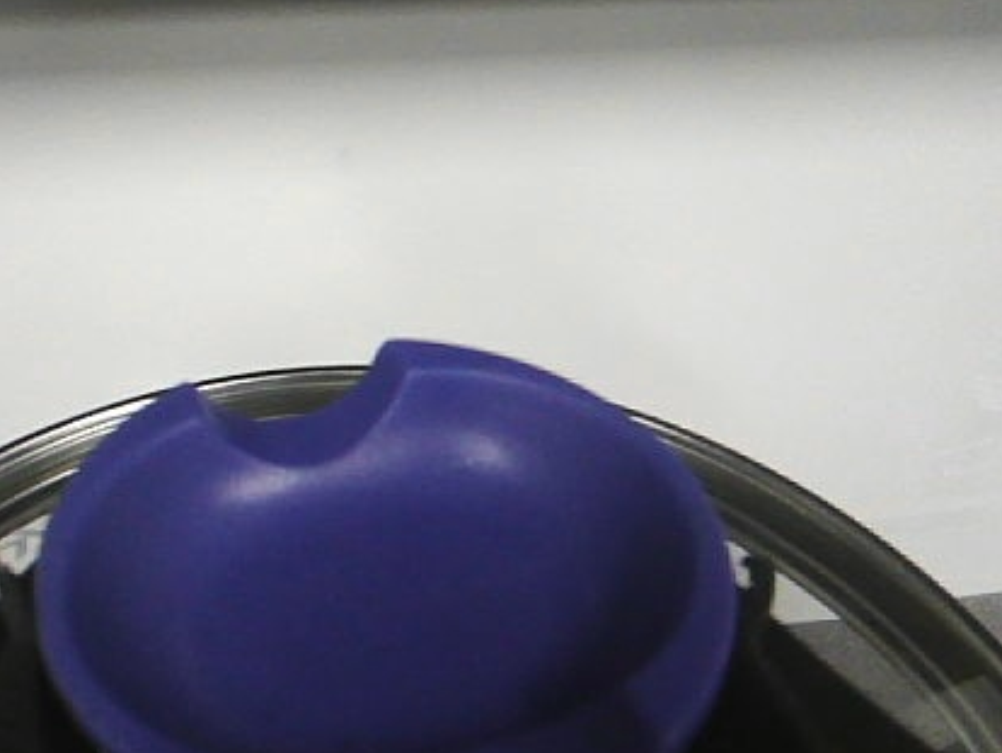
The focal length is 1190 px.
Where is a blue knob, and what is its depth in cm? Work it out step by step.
Pixel: (407, 621)
Edge pixels: (57, 680), (722, 539)
Apparent span = √((722 − 57)² + (680 − 539)²) = 680 px
Actual span ≈ 5.6 cm
Distance from the camera = focal length × actual span / apparent span = 1190 × 5.6 / 680 = 9.8 cm
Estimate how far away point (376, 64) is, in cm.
38.5
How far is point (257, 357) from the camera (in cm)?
42.6
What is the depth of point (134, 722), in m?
0.091
